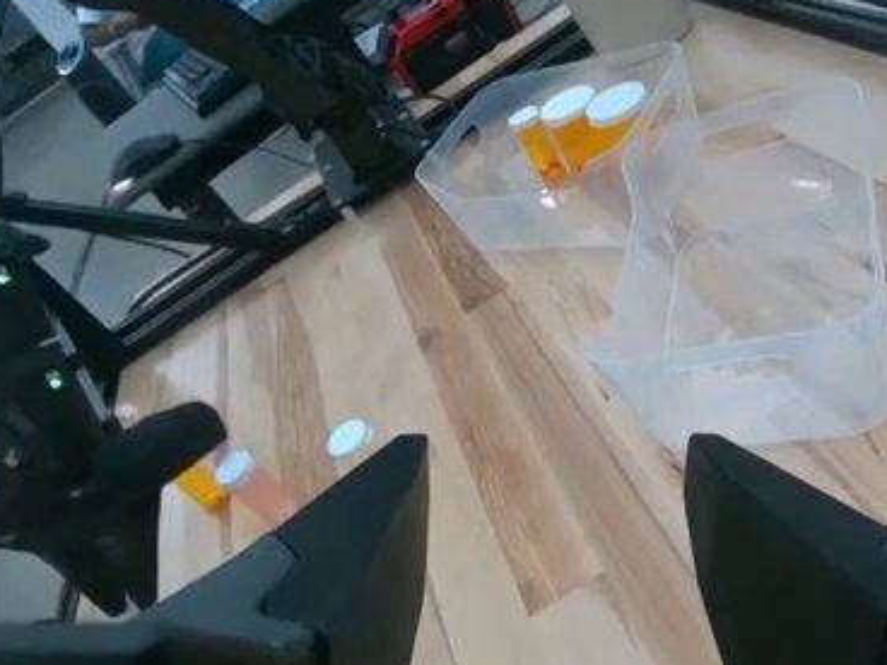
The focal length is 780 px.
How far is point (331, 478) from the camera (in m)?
0.540
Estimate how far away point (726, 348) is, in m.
0.341
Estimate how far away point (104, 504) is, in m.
0.412
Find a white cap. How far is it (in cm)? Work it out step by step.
Location: (615, 104)
Edges: (589, 114), (645, 92)
Size in the image = sqrt((645 - 589)^2 + (114 - 92)^2) = 60 px
Actual size ≈ 4.2 cm
Distance from the camera = focal length * actual size / size in the image = 780 * 4.2 / 60 = 54.6 cm
